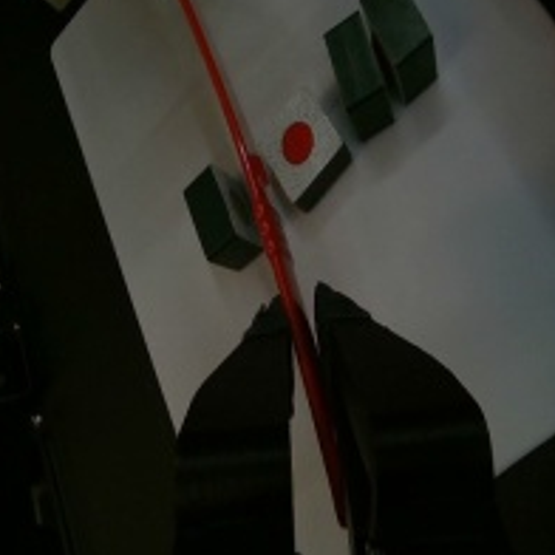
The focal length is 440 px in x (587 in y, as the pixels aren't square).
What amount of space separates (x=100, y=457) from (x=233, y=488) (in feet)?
0.88

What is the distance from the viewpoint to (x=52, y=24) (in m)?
0.37

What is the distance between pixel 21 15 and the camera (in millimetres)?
386

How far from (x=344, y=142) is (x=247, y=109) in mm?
81

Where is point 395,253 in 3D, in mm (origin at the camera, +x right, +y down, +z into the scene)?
(64, -10, 237)

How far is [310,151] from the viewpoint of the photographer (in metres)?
0.23

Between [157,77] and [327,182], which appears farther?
[157,77]

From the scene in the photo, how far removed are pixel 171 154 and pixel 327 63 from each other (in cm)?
11.5

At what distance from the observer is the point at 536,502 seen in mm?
202

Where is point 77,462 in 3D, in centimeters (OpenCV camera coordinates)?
(-13.8, 9.6, 31.4)

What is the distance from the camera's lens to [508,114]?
221 millimetres

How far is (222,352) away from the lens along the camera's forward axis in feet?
0.90

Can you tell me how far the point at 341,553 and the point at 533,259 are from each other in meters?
0.15

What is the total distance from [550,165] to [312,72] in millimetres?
137

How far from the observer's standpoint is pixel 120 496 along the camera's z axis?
0.976ft

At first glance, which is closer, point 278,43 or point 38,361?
point 278,43

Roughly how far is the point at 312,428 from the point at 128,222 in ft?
0.55

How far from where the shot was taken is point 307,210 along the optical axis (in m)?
0.26

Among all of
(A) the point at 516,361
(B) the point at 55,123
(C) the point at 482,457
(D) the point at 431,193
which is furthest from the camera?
(B) the point at 55,123

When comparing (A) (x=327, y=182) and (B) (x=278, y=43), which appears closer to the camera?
(A) (x=327, y=182)

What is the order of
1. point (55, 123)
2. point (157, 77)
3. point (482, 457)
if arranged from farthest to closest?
point (55, 123)
point (157, 77)
point (482, 457)

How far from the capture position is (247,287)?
0.889ft

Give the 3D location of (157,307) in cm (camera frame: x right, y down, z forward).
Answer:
(-7.9, 1.4, 29.6)
